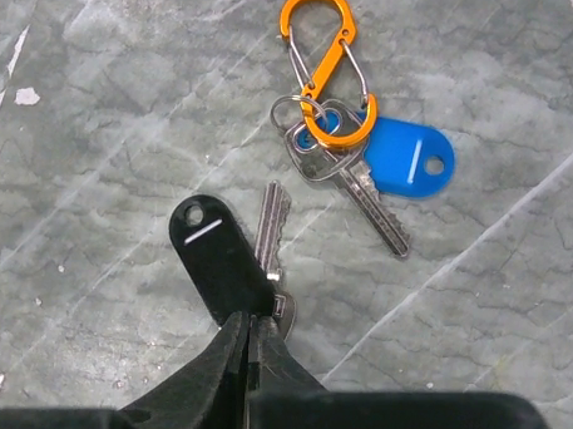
Suppose the image is mirrored so that its top and bottom trade places. Is the blue tag at column 403, row 167 then on the left or right side? right
If this photo were rotated a quarter turn clockwise, would the metal key at column 268, row 238 end up above or below the blue tag at column 403, row 167? above
For someone standing behind the camera and facing the same way, is the black key tag at column 218, row 255 to their left or right of the orange carabiner? left
Filling the blank in 'the black key tag at column 218, row 255 is to the ___ of the orange carabiner', which word makes it true, right or left? left
